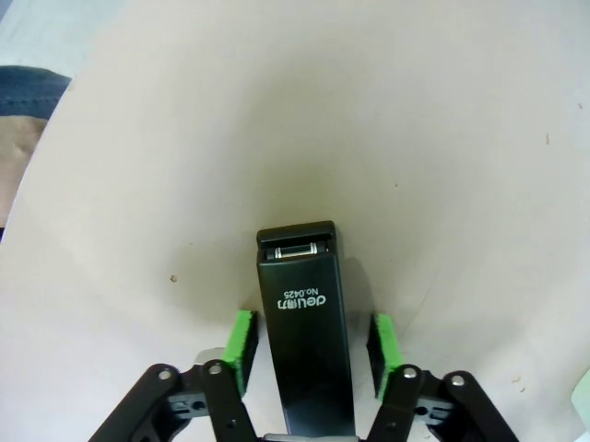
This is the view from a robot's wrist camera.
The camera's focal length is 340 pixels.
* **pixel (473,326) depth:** 14.7 centimeters
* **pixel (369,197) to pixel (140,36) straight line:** 11.9 centimeters
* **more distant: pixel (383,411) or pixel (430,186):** Pixel (430,186)
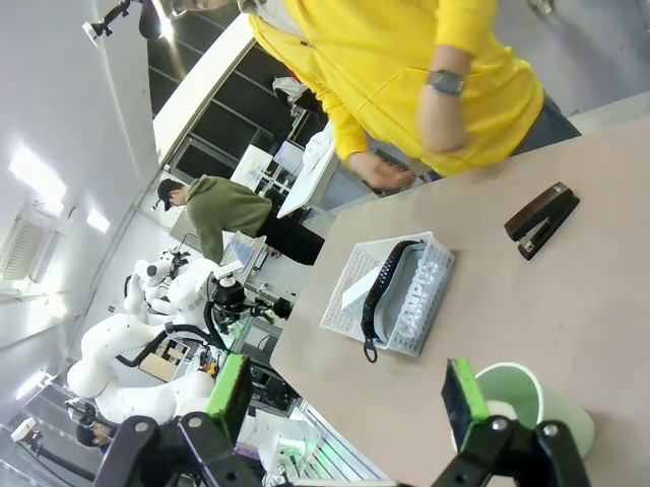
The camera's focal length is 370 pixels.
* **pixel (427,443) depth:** 52.8 centimeters
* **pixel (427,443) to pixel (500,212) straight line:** 41.7 centimeters
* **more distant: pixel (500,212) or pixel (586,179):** Pixel (500,212)
